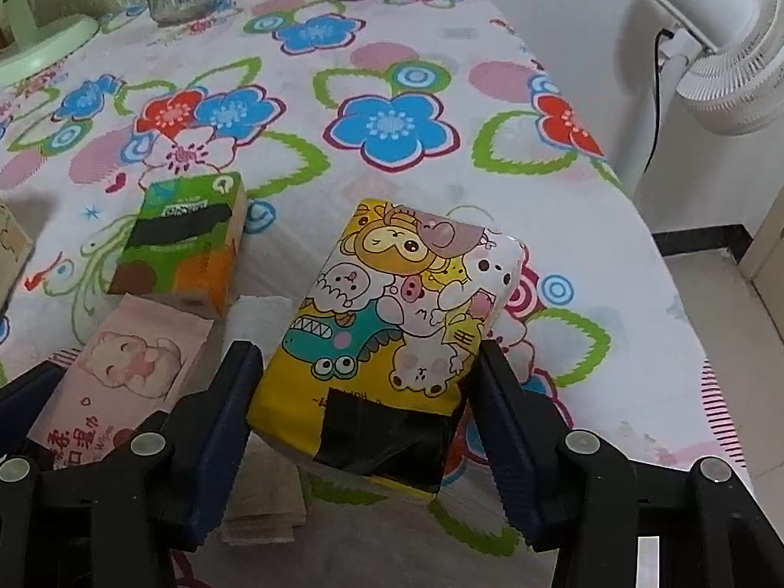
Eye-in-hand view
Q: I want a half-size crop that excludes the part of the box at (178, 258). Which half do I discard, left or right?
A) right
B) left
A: B
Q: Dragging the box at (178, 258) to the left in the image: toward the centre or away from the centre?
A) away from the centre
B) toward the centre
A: A
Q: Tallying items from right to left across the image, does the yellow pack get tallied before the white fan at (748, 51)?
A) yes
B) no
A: B
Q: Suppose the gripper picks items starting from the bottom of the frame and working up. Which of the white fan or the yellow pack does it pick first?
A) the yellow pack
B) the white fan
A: A
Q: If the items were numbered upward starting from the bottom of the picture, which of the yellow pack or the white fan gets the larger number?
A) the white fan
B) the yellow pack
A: A
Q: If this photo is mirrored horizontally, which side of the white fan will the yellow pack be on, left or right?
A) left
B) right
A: B
